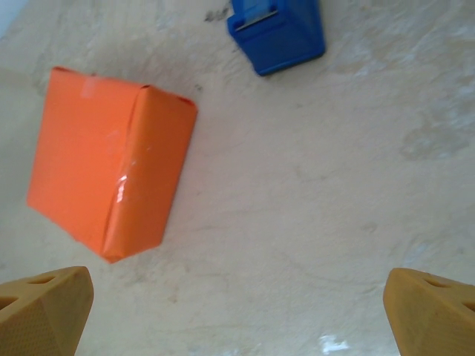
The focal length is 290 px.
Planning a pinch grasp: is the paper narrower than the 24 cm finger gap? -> Yes.
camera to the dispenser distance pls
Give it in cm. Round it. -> 20 cm.
